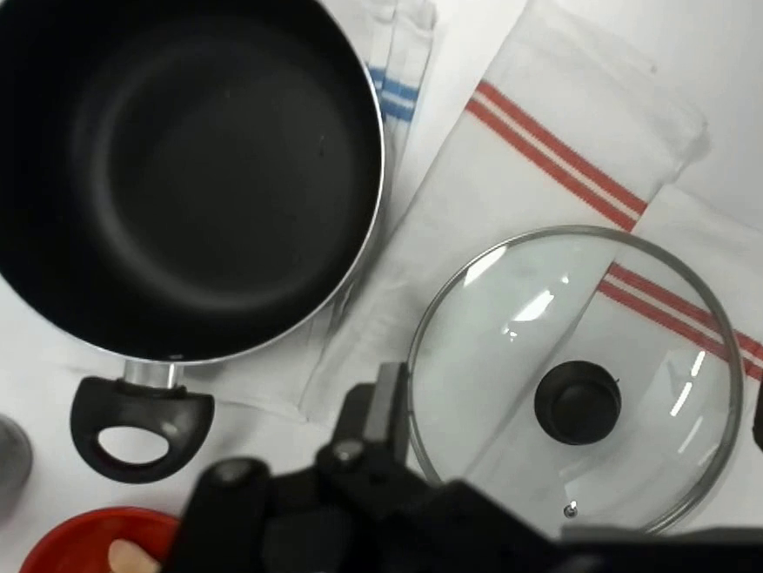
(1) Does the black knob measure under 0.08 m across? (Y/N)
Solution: Y.
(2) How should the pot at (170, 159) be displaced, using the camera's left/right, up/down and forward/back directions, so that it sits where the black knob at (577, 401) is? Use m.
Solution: Right: 0.292 m, down: 0.174 m, back: 0.018 m.
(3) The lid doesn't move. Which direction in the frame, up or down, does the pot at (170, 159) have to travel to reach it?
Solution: Down.
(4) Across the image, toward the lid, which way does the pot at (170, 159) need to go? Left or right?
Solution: Right.
